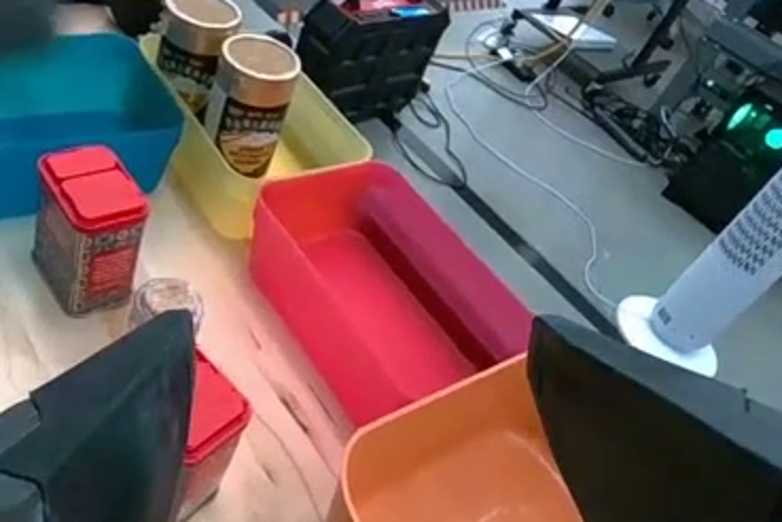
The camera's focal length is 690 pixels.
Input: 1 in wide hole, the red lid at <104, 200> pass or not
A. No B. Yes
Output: A. No
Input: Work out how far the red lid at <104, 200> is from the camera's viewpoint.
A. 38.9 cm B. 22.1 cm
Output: A. 38.9 cm
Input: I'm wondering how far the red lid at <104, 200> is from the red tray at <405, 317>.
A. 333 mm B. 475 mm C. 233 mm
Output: C. 233 mm
